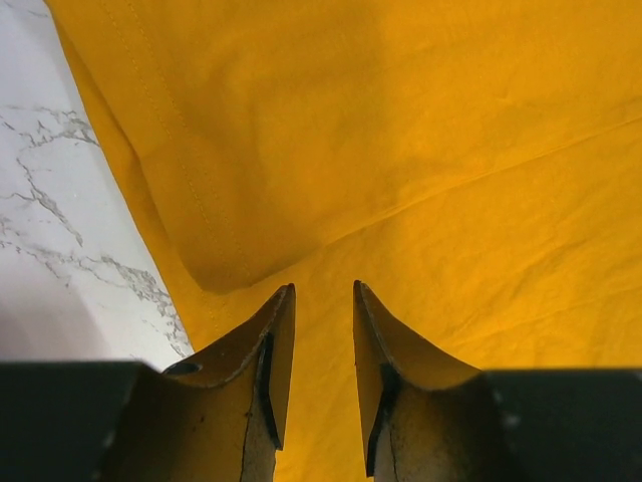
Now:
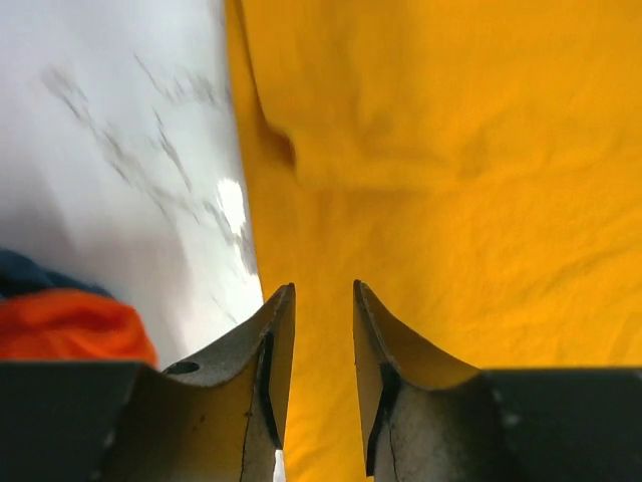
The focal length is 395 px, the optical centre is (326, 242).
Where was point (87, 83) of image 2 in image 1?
out of view
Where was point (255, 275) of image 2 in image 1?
[178, 326]
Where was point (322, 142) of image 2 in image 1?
[230, 167]
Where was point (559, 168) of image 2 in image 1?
[511, 159]
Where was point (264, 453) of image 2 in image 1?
on the gripper
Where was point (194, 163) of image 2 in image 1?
[79, 212]
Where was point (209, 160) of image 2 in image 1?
[97, 206]
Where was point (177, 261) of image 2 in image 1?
[83, 325]
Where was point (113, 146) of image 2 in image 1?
out of view
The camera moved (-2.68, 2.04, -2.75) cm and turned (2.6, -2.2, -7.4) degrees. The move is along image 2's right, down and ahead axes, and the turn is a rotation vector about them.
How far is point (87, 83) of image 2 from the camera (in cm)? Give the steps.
Same point in image 1: out of view, so can't triangulate
Depth by eye ≈ 17.0 cm
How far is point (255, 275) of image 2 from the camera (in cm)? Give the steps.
Same point in image 1: (178, 326)
Lens distortion: small
Without the rotation = (178, 326) rotated by (-2.6, 2.2, 7.4) degrees = (183, 325)
Shift in x = 183 - 255 = -72 px
Pixels from centre = 183 - 326 = -143 px
Depth = (focal length · move right - pixels from centre · move ahead) / shift = (395 · (-2.68) - (-143) · (-2.75)) / (-72) = (-1058.6 - 393.25) / (-72) = -1451.85 / (-72) = 20.2 cm
